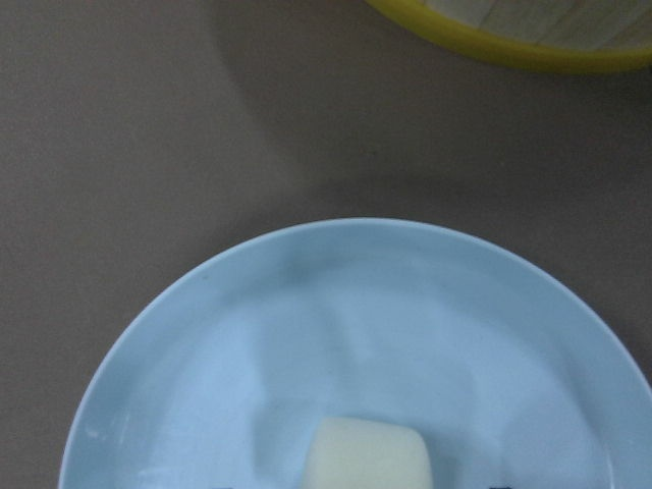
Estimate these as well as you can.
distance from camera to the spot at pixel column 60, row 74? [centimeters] roughly 16.2 cm
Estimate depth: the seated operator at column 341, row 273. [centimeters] not in view
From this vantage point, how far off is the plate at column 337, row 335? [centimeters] roughly 15.6 cm
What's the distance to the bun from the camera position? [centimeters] roughly 12.7 cm
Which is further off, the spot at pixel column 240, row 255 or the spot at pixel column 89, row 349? the spot at pixel column 89, row 349
